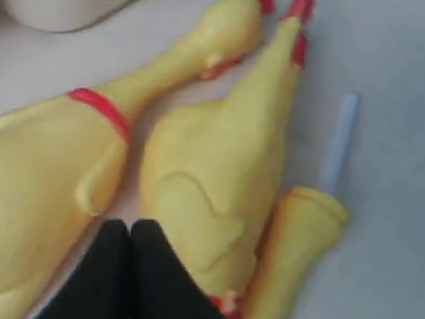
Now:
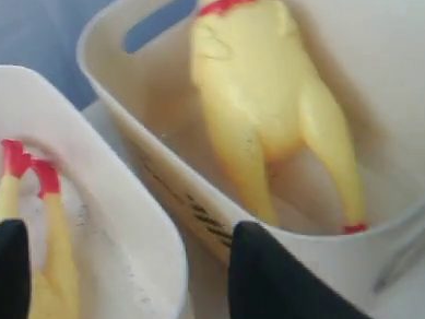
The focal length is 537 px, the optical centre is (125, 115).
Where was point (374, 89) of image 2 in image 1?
out of view
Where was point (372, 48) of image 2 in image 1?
out of view
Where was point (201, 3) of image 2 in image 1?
out of view
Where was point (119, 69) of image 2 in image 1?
out of view
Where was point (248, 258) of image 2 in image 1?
on the gripper
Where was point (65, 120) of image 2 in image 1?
out of view
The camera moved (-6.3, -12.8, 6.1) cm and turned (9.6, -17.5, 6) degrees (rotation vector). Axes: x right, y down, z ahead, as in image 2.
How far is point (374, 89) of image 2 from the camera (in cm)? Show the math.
In image 1: out of view, so can't triangulate
Depth ~ 37.8 cm
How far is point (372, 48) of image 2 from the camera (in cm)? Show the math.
In image 1: out of view, so can't triangulate
Depth ~ 35.8 cm
